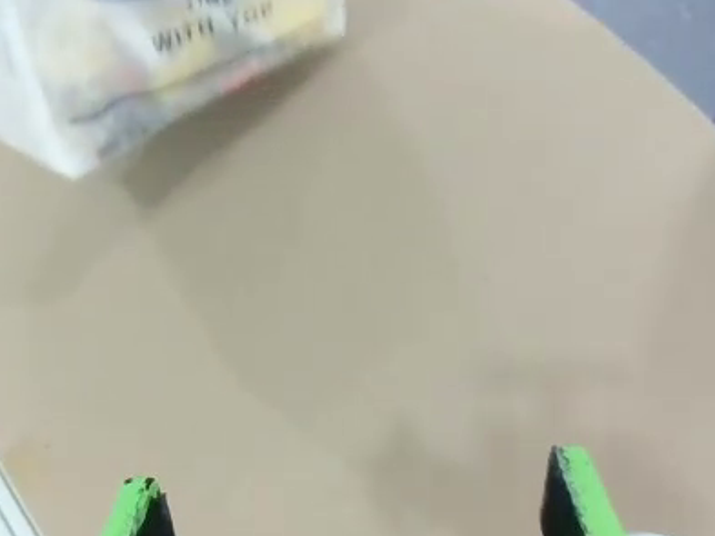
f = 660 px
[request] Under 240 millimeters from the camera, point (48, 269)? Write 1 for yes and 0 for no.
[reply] 0
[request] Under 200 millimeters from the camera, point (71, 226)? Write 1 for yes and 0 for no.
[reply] 0
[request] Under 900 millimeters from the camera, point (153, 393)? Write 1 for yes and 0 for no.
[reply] 1
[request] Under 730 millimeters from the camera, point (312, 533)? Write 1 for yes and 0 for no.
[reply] 1
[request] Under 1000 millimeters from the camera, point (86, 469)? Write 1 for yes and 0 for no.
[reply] 1
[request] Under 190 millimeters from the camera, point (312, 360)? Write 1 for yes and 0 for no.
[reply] 0
